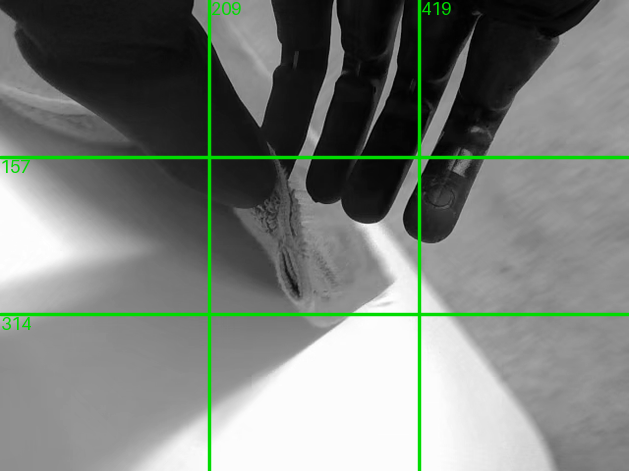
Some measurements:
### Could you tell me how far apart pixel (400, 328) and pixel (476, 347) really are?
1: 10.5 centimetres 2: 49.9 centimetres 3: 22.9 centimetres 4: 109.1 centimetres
3

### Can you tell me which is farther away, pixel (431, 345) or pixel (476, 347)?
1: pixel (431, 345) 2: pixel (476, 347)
2

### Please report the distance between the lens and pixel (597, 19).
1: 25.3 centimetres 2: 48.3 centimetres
2

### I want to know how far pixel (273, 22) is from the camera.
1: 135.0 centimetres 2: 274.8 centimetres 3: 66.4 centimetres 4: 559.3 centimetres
3

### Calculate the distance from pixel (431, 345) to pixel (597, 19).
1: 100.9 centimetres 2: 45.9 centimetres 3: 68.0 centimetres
2

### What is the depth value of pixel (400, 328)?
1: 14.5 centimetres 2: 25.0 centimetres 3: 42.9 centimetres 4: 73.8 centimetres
3

